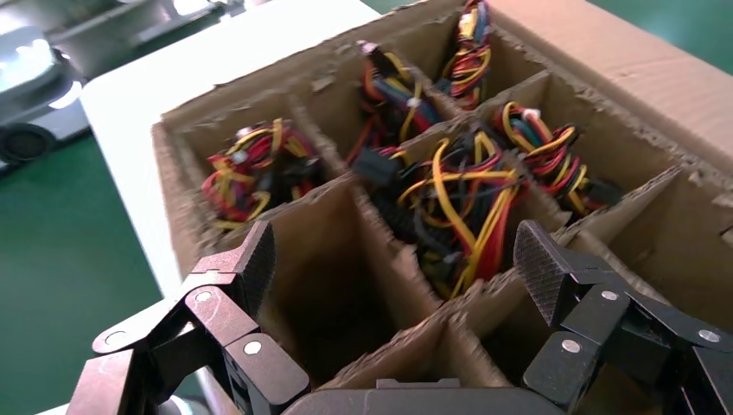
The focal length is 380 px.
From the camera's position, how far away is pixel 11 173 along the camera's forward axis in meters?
1.446

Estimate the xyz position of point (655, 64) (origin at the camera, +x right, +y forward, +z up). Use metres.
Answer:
(0.192, 0.250, 0.099)

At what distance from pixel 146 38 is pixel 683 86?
2.265 metres

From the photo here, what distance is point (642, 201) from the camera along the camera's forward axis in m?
0.215

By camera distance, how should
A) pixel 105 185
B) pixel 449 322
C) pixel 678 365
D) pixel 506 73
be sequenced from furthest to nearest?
pixel 105 185 > pixel 506 73 > pixel 449 322 > pixel 678 365

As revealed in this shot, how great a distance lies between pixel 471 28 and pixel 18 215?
1.713 metres

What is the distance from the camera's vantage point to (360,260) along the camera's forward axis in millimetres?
267

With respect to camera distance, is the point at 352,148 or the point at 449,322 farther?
the point at 352,148

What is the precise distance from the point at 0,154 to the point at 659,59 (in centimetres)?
190.5

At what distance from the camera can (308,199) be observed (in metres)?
0.213

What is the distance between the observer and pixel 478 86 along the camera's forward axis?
0.242 m

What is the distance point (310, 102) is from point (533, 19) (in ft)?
0.577

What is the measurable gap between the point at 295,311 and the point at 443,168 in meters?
0.153

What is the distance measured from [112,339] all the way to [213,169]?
192 mm

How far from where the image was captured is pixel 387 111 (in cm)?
26.5

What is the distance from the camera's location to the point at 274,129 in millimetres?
223

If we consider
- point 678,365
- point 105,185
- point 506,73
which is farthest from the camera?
point 105,185

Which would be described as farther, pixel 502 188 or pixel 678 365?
pixel 502 188

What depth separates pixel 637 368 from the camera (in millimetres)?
95

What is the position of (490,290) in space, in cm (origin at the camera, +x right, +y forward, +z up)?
(6.0, 18.5, -3.9)

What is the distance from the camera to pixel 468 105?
0.249m

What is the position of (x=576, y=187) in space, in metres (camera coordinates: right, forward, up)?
(0.109, 0.198, 0.013)
